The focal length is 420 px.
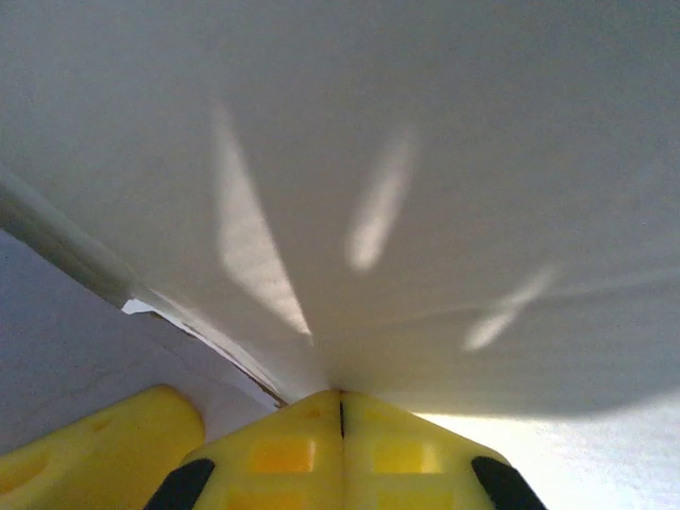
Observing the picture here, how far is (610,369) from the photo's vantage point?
0.221ft

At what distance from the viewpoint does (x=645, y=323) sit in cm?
6.1

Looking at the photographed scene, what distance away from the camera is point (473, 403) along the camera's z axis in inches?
3.37

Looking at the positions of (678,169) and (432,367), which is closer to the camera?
(678,169)

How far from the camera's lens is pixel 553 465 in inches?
3.34

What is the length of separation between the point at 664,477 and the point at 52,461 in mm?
106

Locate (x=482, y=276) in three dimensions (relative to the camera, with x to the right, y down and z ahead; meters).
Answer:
(0.024, 0.003, 0.068)

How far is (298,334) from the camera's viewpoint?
3.74 inches

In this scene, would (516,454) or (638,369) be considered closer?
(638,369)

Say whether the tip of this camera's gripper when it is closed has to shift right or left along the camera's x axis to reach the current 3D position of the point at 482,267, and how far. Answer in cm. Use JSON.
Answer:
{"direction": "right", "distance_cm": 2.2}

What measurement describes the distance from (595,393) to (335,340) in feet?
0.161

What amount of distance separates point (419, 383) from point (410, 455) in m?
0.019

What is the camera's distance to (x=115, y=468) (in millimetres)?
74

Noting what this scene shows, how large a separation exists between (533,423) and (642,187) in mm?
51

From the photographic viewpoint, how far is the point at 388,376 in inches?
3.58

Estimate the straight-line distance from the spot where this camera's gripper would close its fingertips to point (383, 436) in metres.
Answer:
0.023

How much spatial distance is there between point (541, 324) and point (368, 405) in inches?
1.42

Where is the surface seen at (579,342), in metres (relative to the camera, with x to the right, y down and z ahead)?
(0.040, 0.014, 0.067)

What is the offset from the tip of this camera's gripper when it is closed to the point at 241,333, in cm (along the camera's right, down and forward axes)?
(-2.5, -1.6, 1.2)

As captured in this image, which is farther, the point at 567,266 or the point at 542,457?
the point at 542,457

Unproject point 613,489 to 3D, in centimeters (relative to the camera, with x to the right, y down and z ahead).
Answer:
(5.3, 4.5, 7.9)

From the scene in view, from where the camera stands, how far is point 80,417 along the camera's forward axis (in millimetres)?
84

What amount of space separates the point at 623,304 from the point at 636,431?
0.027 meters

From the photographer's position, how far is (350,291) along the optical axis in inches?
3.16
